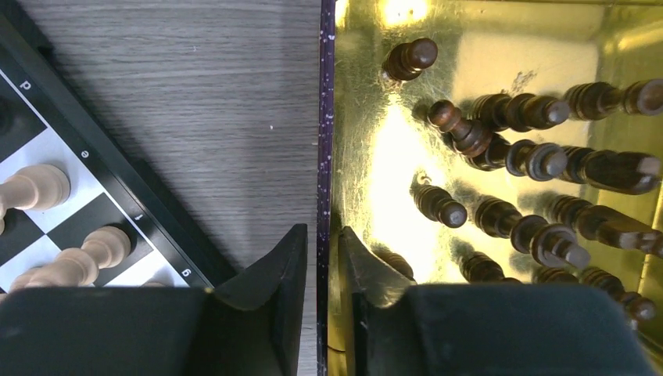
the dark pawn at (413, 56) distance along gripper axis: 31 mm.
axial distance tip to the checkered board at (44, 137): 20 mm.
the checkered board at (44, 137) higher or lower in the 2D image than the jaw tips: Higher.
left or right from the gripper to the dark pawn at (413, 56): Right.
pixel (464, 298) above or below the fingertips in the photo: Below.
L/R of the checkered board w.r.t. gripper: Left.
